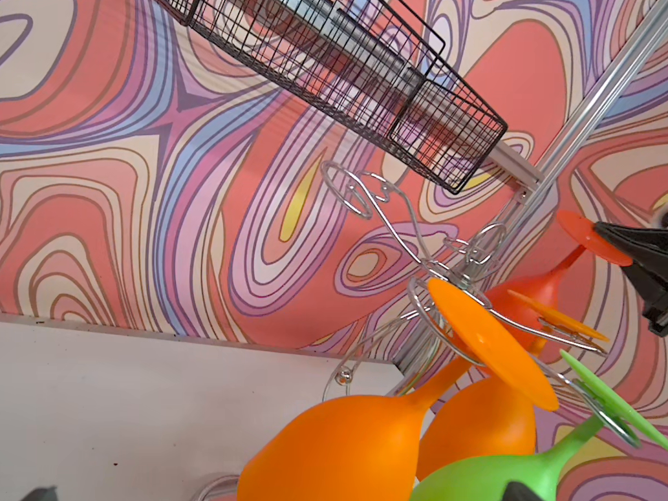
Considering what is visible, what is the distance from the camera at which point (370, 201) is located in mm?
725

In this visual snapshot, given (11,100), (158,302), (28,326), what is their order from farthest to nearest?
(158,302)
(28,326)
(11,100)

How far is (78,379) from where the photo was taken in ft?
1.50

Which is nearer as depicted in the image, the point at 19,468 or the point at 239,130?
the point at 19,468

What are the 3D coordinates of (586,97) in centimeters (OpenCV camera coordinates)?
(45.0, -26.0, 88.3)

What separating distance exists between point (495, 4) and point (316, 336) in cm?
57.8

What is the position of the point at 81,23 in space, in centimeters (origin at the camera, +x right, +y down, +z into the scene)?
(-25.4, -21.3, 40.8)

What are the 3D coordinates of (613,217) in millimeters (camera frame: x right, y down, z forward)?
(470, -51, 831)

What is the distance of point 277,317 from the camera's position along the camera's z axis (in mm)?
761

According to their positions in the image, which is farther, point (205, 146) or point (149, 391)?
point (205, 146)

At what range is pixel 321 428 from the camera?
23.7 cm

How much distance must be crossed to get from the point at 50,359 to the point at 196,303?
9.07 inches

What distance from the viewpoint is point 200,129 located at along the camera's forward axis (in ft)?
1.73

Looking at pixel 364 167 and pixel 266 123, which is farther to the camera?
pixel 364 167

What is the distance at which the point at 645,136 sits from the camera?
82.8 centimetres

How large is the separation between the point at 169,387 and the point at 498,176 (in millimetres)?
688

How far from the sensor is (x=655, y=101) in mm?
832

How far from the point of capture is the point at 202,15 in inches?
18.09

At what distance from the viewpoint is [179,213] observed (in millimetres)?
566

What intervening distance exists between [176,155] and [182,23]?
141 mm

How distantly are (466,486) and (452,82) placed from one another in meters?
0.59

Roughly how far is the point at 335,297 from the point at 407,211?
0.641 feet

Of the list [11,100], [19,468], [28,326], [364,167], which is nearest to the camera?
[19,468]
